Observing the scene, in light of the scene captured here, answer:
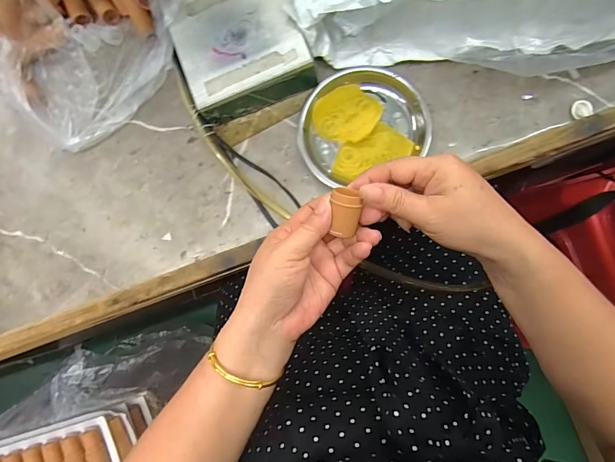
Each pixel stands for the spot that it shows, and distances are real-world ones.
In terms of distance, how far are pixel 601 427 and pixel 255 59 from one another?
43.1 centimetres

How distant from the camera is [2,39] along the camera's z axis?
365 millimetres

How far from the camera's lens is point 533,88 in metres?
0.381

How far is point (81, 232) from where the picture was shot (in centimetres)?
41.4

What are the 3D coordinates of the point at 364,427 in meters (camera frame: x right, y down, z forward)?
(0.043, 0.147, 0.279)

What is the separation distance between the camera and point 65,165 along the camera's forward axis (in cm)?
42.2

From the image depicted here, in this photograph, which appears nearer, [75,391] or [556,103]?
[556,103]

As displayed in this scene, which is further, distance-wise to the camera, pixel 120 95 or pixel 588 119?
pixel 120 95

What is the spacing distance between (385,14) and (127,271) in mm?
387

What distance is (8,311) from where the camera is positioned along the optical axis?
0.415 metres

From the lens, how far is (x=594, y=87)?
0.378 meters

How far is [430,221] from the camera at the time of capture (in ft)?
0.874

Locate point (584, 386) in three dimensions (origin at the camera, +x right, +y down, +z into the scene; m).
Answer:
(0.211, 0.118, 0.282)

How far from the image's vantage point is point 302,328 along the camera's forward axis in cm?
28.1

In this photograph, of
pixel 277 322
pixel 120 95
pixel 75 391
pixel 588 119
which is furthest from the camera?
pixel 75 391

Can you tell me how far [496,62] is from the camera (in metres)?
0.344

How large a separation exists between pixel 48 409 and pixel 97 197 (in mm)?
424

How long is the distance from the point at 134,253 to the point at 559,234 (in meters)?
0.612

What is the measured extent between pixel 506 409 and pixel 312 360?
0.169m

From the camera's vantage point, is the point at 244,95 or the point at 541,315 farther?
the point at 244,95

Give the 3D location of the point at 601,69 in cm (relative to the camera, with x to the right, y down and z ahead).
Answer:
(29.9, -16.4, 37.6)

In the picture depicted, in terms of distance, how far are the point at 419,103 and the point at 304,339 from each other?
28.1 cm

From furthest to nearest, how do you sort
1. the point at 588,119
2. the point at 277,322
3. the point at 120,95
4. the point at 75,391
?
the point at 75,391 → the point at 120,95 → the point at 588,119 → the point at 277,322
